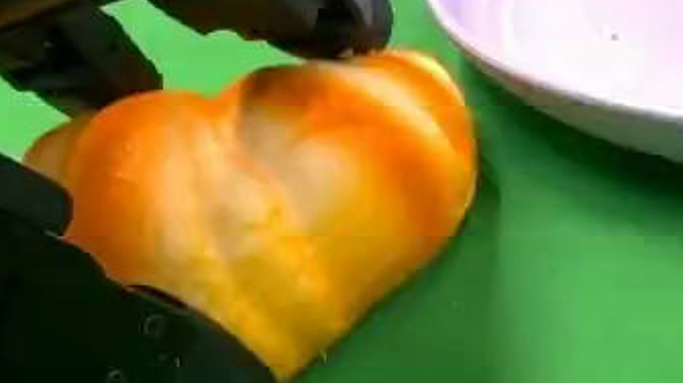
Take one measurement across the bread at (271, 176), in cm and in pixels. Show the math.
Physical size ~ 5.0 cm
Opposite edges: (225, 90), (352, 327)
Apparent size = sqrt((352 - 225)**2 + (327 - 90)**2) = 269 px
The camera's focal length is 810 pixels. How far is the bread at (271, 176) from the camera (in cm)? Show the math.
Distance from the camera = focal length * physical size / apparent size = 810 * 5.0 / 269 = 15.1 cm
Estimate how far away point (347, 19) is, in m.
0.151
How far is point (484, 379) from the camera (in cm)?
13.5
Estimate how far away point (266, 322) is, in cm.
13.5
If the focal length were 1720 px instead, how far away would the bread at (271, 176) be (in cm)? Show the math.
Distance from the camera = focal length * physical size / apparent size = 1720 * 5.0 / 269 = 32.0 cm
